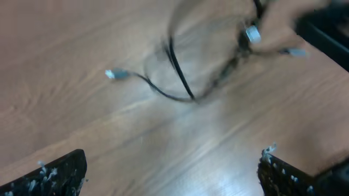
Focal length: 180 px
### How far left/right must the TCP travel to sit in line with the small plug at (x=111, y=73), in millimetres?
Just about 154 mm left.

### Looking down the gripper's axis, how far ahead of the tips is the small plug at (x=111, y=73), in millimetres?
343 mm forward.

